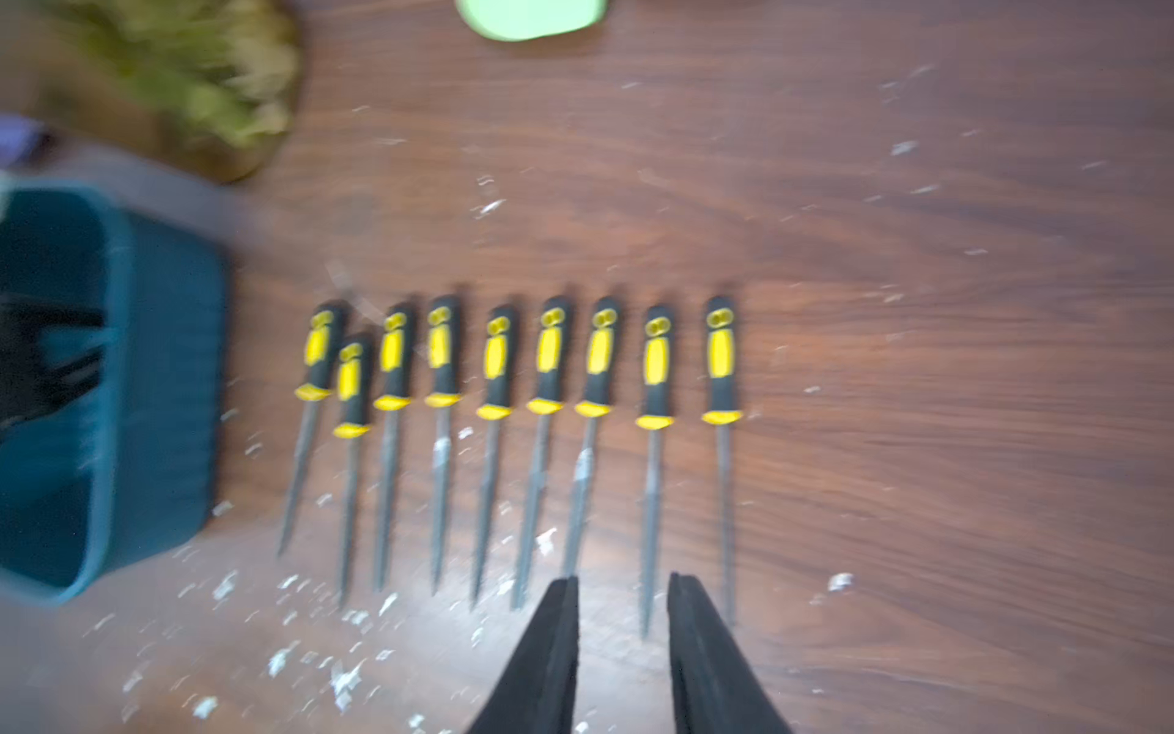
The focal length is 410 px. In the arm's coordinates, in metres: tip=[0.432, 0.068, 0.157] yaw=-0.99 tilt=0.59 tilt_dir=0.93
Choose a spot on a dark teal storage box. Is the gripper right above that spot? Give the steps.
Dark teal storage box: at (120, 470)
Spot straight below the gripper: (657, 489)
Offset right in the picture ≈ -0.338 m
Offset up in the picture ≈ 0.003 m
Picture right, in the arm's axes = (cos(yaw), sin(yaw)) = (cos(-0.99), sin(-0.99)) = (0.549, -0.836)
Picture up, in the arm's axes = (-sin(yaw), cos(yaw)) = (0.836, 0.549)
Move = offset right × picture right + offset up × picture up = -0.338 × (0.549, -0.836) + 0.003 × (0.836, 0.549) = (-0.183, 0.284) m
Target = tip + move = (0.432, 0.068) + (-0.183, 0.284) = (0.249, 0.352) m
Distance to move = √((-0.183)² + 0.284²) = 0.338 m
Lined up (within 0.02 m)? 0.338 ≥ 0.02, so no
